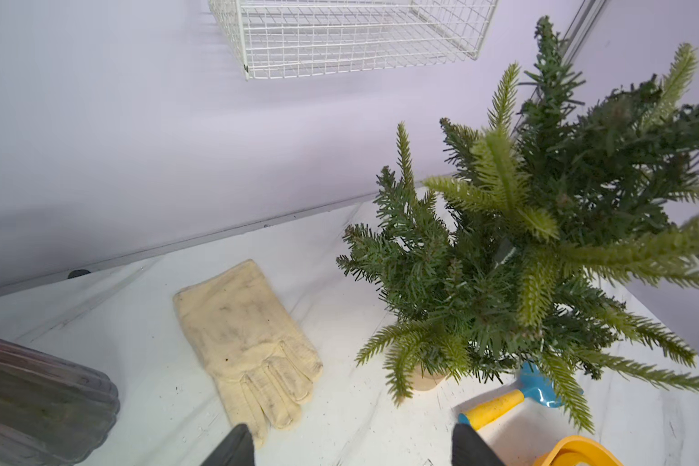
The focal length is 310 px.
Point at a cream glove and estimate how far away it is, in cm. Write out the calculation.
Position in the image: (257, 354)
Endpoints: (216, 276), (292, 422)
Size in pixels = √((292 − 216)² + (422 − 276)²) = 165 px
Actual size ≈ 24.4 cm
Distance from the camera = focal length × actual size / size in pixels = 310 × 24.4 / 165 = 45.8 cm
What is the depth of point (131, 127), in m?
0.393
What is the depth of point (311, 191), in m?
0.614
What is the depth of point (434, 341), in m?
0.242
